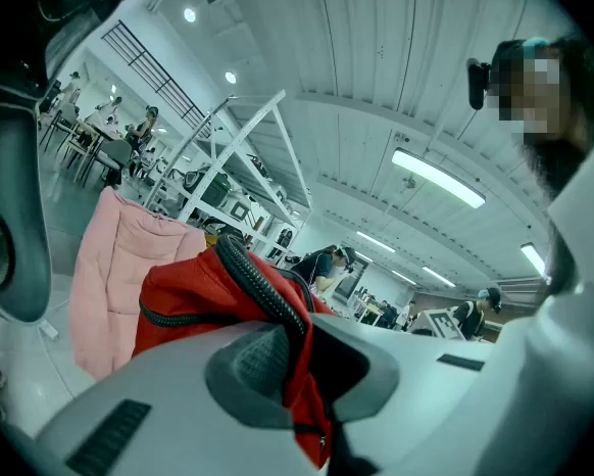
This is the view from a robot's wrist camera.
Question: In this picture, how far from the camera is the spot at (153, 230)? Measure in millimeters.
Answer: around 595 mm

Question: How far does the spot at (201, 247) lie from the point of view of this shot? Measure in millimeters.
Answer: around 834 mm

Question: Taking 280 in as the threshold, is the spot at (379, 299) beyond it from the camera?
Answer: no

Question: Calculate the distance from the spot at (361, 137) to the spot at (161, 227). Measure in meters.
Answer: around 2.38 m

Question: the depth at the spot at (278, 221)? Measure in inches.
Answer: around 108 in

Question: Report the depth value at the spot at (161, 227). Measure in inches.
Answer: around 25 in

